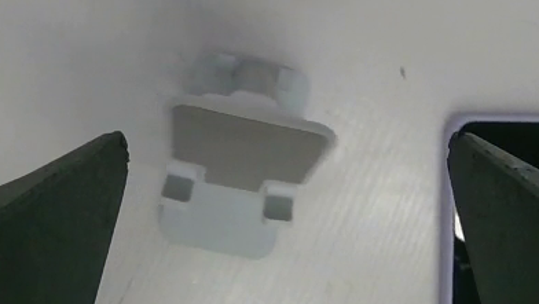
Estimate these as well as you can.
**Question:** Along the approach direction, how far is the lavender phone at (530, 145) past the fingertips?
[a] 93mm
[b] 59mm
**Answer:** a

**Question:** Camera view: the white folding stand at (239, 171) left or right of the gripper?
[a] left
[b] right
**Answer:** a

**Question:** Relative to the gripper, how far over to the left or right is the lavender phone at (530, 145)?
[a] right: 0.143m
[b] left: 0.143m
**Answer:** a

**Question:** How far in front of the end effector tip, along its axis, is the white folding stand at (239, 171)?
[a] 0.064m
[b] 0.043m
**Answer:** b

